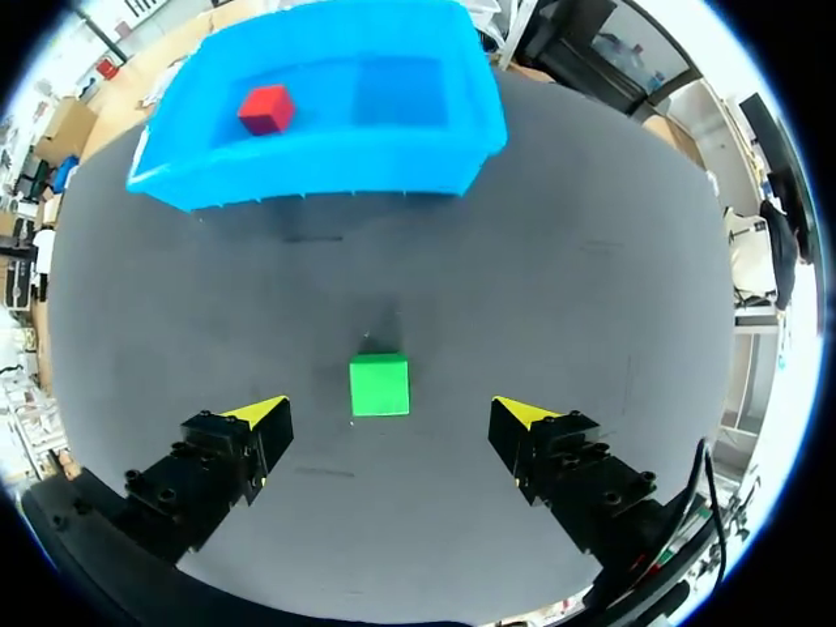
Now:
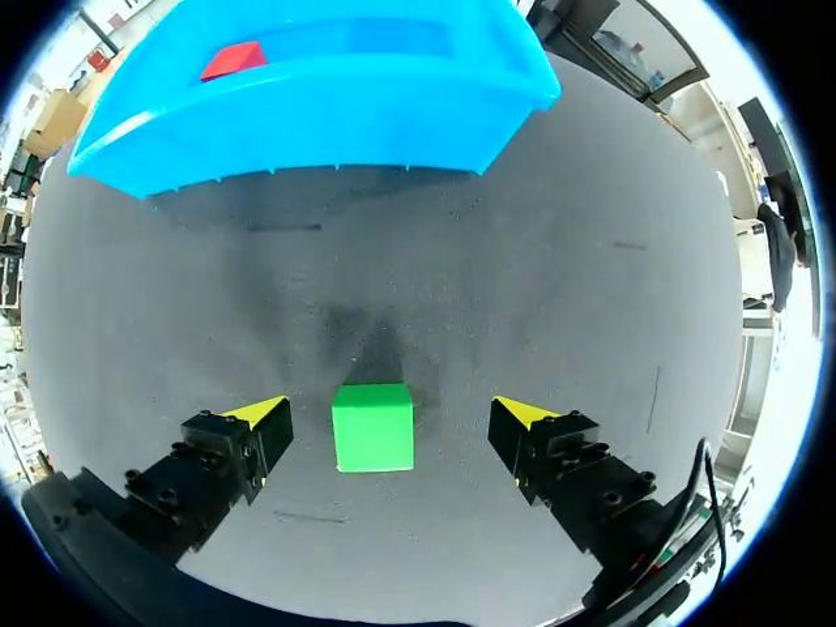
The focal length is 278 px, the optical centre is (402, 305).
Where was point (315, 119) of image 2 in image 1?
[335, 161]
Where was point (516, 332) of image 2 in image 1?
[493, 318]
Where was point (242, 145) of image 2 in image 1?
[278, 176]
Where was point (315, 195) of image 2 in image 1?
[336, 214]
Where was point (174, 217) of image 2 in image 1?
[218, 229]
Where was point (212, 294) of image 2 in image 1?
[254, 290]
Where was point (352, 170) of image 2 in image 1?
[364, 195]
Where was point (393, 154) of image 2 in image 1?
[393, 183]
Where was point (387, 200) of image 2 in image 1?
[391, 218]
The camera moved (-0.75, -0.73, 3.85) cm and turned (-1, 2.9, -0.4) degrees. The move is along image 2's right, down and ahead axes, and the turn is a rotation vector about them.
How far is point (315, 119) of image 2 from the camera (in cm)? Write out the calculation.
Match in image 1: (335, 161)
Lens distortion: too large to triangulate
Estimated depth: about 7.9 cm
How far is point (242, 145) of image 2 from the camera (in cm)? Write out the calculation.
Match in image 1: (278, 176)
Lens distortion: too large to triangulate
Estimated depth: about 8.7 cm
